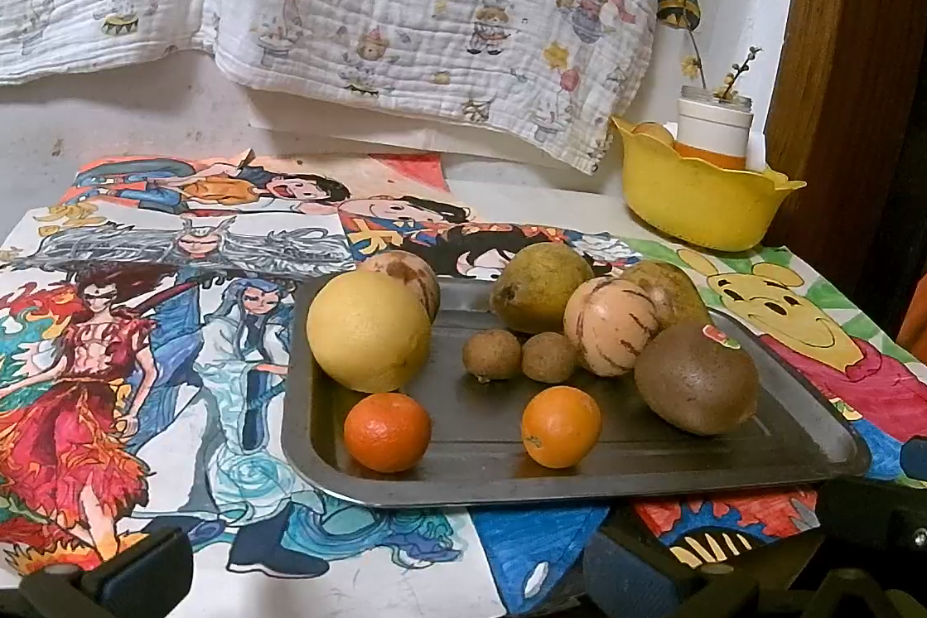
In the real world, how wide is the large yellow citrus near <369, 331>? I need it in millimeters. Leave out the unit. -> 57
Give me the depth of the sticker near <720, 336>. I need it in millimeters. Leave out the unit. -> 273
How distant is the large yellow citrus near <369, 331> from the yellow bowl near <698, 199>? I need it in millimeters. Leave out the unit. -> 434
what depth is the large yellow citrus near <369, 331> at
I need it in millimeters. Leave out the unit. -> 263
Depth-wise, the yellow bowl near <698, 199> or the steel tray near <798, 406>: which comes first? -> steel tray
